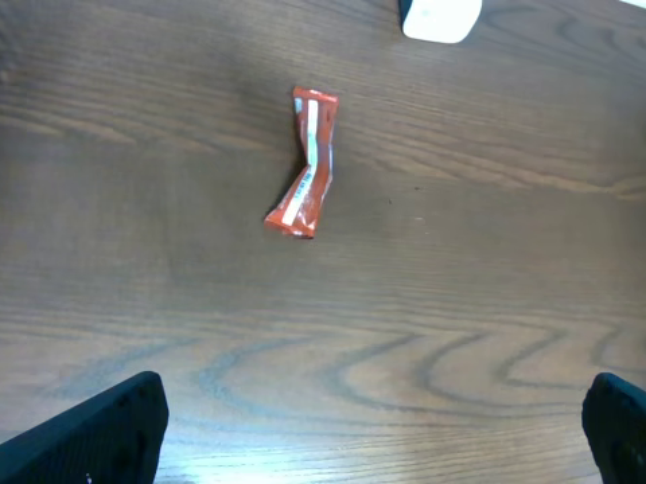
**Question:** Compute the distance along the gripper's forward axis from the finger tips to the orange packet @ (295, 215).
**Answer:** 32.7 centimeters

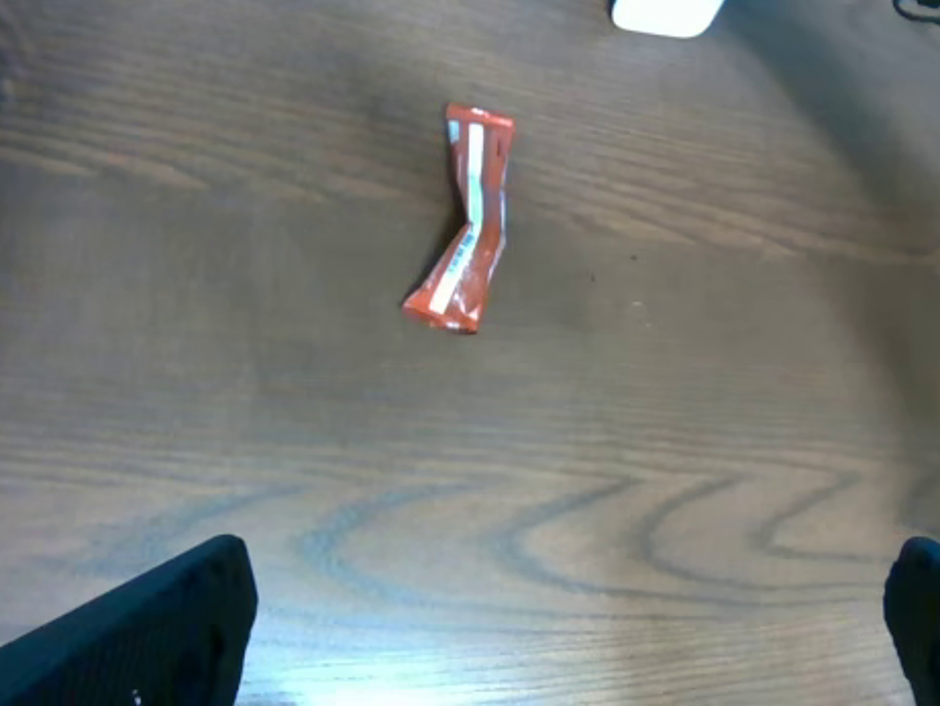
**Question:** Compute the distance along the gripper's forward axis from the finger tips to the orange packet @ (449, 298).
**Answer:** 32.8 centimeters

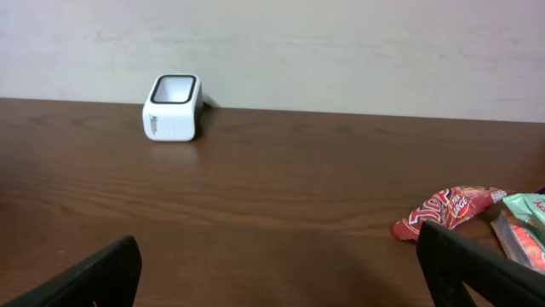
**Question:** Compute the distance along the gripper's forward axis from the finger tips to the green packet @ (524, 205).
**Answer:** 15.8 centimeters

